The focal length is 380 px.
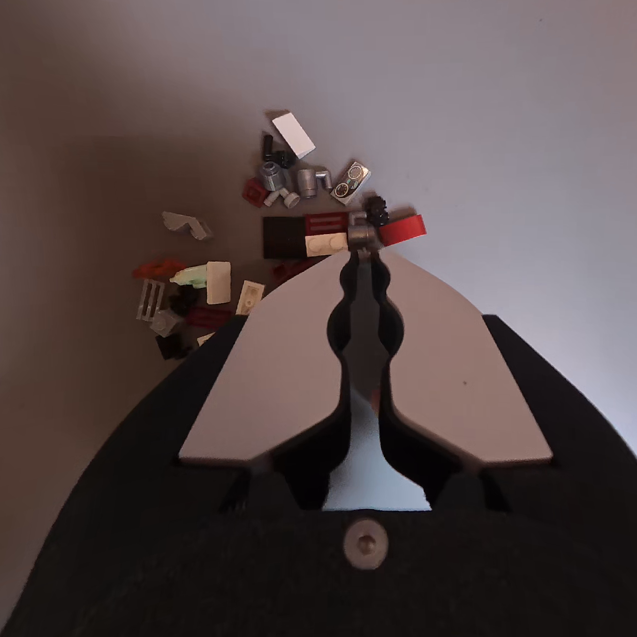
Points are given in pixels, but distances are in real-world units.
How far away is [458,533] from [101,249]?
159 mm

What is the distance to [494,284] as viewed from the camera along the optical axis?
0.14 meters

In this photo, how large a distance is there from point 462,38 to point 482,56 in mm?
10

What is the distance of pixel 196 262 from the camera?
15.4cm

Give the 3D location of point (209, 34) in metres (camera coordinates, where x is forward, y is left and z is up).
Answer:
(0.140, 0.041, 0.110)

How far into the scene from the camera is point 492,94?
128 millimetres

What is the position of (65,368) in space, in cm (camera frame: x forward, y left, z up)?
(16.8, 9.7, -1.7)

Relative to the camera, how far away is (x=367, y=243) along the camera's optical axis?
0.14m

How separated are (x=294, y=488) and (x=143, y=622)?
0.03 metres

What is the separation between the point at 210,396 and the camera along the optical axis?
3.14 inches

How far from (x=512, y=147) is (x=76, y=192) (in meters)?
0.17

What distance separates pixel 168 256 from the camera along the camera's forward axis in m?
0.16

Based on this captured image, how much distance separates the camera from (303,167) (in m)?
0.14

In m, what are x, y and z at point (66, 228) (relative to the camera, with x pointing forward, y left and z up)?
(0.159, 0.096, 0.037)

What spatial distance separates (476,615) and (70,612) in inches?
1.94

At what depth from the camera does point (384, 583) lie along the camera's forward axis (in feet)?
0.16

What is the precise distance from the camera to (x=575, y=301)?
136 mm

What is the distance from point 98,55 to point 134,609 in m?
0.18
